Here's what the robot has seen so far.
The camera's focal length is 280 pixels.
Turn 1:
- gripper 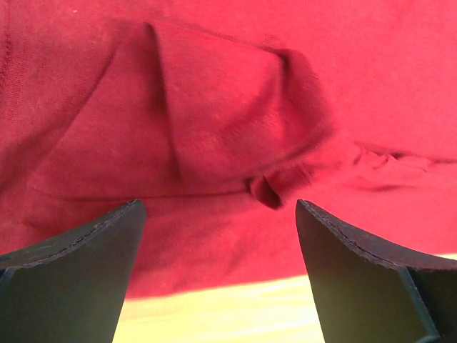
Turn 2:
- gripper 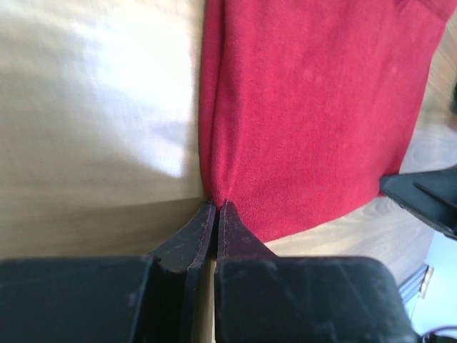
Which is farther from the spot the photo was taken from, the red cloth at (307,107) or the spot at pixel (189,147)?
The red cloth at (307,107).
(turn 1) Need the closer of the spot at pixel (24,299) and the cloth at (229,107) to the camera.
The spot at pixel (24,299).
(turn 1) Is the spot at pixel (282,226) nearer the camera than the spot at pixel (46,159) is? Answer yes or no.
No.
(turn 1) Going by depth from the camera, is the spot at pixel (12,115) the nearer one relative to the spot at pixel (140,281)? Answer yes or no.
Yes.
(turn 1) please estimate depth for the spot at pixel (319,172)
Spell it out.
One hundred eighty-nine millimetres.
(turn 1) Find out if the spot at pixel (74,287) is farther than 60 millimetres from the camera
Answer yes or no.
Yes.
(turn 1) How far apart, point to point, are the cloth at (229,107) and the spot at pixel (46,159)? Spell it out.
Ninety-five millimetres.
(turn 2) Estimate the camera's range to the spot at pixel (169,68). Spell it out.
One hundred seventeen millimetres.
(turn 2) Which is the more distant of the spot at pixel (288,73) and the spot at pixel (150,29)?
The spot at pixel (288,73).
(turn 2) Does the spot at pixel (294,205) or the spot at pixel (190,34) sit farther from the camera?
The spot at pixel (294,205).
